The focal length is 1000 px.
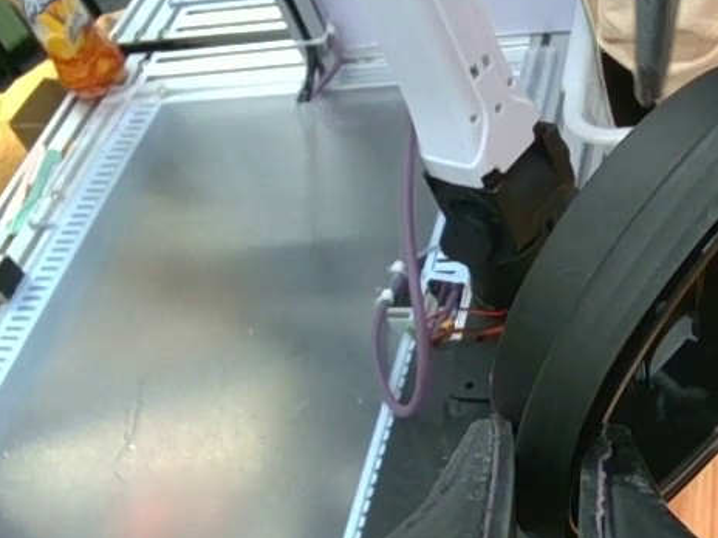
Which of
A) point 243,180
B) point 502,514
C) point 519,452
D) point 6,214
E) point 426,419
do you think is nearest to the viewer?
point 502,514

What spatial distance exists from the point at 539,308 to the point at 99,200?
898 millimetres

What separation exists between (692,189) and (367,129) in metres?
0.816

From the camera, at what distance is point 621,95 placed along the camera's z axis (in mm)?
724

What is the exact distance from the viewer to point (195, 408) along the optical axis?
0.766 m

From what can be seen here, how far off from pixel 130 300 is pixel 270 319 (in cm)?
13.9

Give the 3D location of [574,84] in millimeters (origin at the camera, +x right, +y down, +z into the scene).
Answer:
(155, -131, 704)

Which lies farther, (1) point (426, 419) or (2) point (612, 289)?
(1) point (426, 419)

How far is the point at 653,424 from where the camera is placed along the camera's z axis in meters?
0.171

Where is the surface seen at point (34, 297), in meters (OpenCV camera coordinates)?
(-0.271, 0.027, 0.920)

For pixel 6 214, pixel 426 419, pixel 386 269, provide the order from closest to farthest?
pixel 426 419
pixel 386 269
pixel 6 214

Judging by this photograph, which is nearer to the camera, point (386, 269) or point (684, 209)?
point (684, 209)

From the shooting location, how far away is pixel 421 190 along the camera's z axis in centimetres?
84.7

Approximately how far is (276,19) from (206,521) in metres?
0.600

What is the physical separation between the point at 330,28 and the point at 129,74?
0.247 meters

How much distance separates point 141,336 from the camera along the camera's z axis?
0.840m

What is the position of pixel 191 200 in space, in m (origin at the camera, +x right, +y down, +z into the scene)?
(-0.144, -0.060, 0.941)

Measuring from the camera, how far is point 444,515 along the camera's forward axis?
10.2cm

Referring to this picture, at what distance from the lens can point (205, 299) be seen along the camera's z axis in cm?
84.7

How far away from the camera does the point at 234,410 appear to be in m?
0.752

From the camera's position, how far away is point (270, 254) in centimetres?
85.5

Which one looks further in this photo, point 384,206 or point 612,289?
point 384,206

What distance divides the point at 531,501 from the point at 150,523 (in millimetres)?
619
